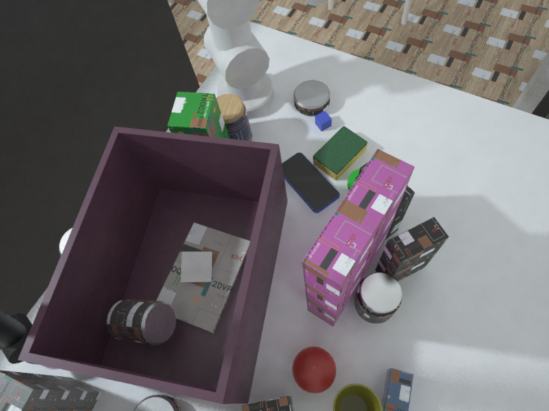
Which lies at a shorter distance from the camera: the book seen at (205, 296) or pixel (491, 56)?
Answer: That would be the book seen at (205, 296).
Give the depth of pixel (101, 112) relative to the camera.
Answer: Roughly 121.3 centimeters from the viewpoint.
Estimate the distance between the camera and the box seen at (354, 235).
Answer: The depth is 52.6 centimeters.
